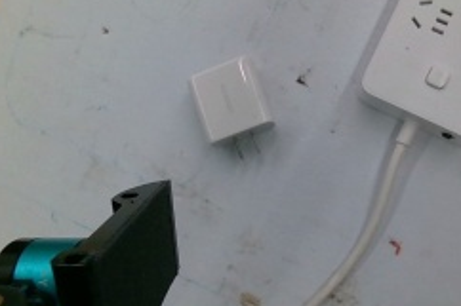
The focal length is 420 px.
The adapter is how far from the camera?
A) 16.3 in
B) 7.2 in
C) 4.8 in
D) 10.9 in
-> D)
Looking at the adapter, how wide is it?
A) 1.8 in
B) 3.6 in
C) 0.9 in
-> A)
